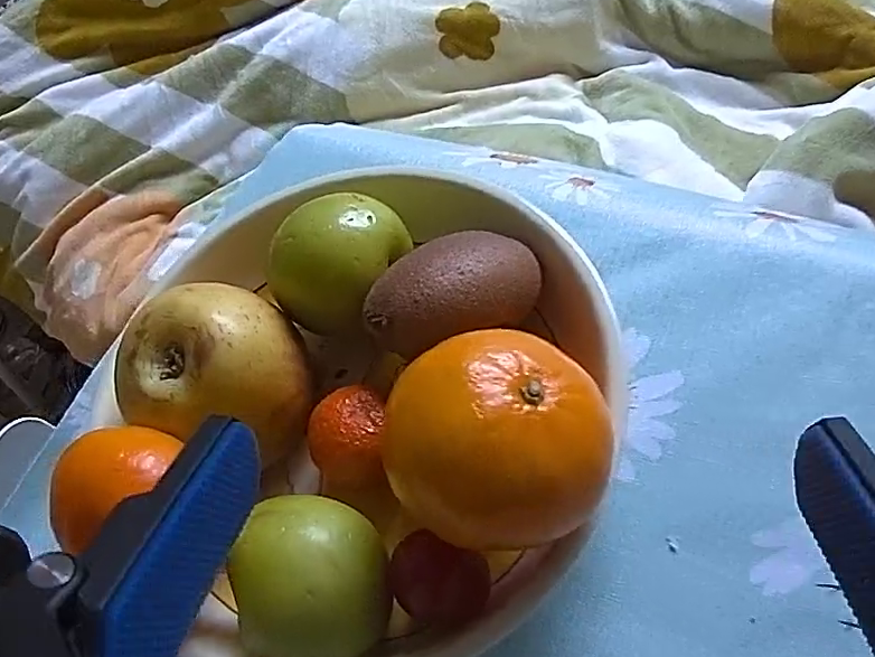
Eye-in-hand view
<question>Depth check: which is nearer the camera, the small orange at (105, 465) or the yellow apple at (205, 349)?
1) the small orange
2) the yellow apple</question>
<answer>1) the small orange</answer>
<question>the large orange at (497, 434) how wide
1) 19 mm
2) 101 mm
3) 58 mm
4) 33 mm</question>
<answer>3) 58 mm</answer>
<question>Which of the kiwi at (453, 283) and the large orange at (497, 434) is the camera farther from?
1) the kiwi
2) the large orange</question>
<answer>1) the kiwi</answer>
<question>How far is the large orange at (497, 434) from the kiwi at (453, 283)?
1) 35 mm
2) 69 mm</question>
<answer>2) 69 mm</answer>
